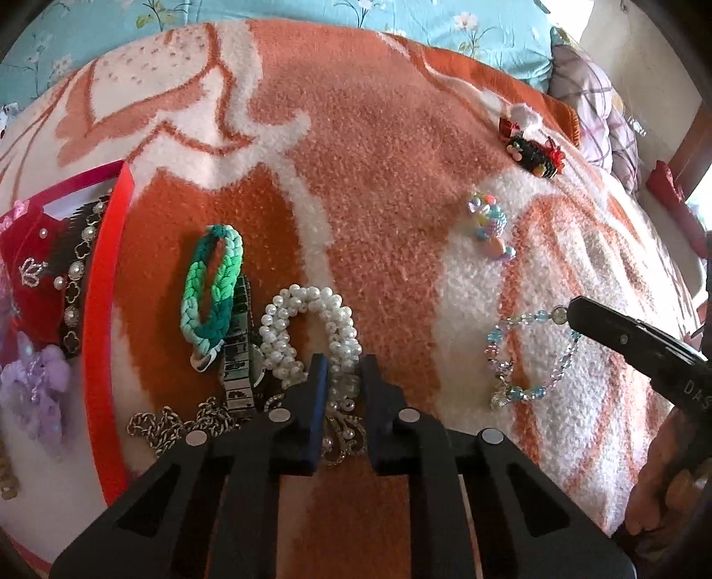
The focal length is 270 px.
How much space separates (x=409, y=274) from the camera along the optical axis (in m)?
0.156

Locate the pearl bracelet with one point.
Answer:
(311, 329)

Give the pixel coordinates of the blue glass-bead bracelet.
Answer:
(529, 352)

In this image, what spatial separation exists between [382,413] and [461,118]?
317mm

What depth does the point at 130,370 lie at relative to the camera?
0.114 m

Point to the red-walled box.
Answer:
(103, 285)

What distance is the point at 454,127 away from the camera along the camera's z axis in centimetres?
23.8

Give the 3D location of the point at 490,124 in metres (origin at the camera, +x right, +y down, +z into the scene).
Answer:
(0.189, -0.212, 0.265)

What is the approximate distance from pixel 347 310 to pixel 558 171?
1.141 feet

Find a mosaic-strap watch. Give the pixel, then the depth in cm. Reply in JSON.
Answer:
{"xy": [235, 357], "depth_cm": 13.2}

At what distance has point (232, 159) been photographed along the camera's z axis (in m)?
0.206

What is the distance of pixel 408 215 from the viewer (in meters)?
0.178

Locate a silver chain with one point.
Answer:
[178, 422]

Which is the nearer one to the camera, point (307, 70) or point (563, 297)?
point (563, 297)

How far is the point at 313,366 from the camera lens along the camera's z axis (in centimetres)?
10.9

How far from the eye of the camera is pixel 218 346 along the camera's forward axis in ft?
0.427

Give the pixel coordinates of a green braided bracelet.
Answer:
(213, 285)

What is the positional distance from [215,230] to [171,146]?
131 mm

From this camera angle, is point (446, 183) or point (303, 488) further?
point (446, 183)

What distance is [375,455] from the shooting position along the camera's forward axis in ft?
0.218

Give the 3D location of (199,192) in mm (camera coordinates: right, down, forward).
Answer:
(-111, -77, 184)

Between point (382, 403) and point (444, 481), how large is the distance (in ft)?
0.126

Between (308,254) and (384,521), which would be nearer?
(384,521)
